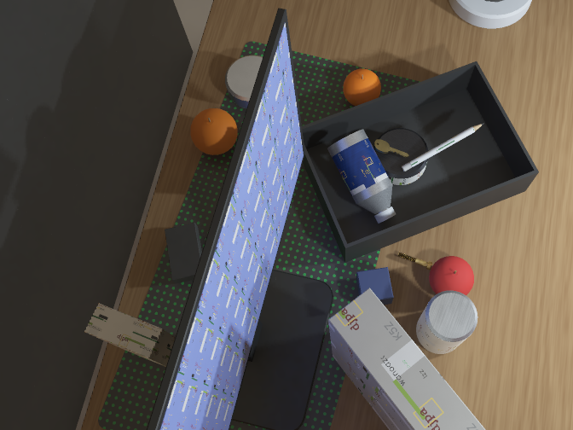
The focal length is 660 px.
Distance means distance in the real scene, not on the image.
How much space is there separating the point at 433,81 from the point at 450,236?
238 millimetres

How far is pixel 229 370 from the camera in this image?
0.735m

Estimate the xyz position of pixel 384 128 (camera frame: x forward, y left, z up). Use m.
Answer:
(1.047, -0.156, 0.139)

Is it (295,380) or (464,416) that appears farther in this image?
(295,380)

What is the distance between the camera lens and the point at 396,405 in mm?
633

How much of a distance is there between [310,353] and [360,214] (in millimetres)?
224

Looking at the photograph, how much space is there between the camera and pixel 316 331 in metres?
0.941

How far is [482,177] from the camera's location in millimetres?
1006

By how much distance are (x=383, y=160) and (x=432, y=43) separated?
253 millimetres

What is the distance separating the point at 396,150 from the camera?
986mm

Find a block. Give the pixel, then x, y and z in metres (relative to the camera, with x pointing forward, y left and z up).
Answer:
(376,283), at (0.921, -0.127, -0.097)

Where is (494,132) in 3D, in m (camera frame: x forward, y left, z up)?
(1.017, -0.326, 0.129)

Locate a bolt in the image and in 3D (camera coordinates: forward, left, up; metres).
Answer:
[416, 260], at (0.964, -0.192, -0.068)

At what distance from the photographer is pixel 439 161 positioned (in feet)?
3.347

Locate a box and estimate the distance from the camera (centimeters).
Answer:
(183, 251), 98.4 centimeters

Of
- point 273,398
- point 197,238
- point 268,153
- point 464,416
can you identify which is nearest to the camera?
point 464,416

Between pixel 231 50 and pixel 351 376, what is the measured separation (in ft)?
1.911

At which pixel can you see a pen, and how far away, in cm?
(438,148), 96.8 cm

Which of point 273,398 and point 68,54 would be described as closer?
point 273,398

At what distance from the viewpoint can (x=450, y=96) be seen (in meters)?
1.056

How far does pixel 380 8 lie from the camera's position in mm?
1128
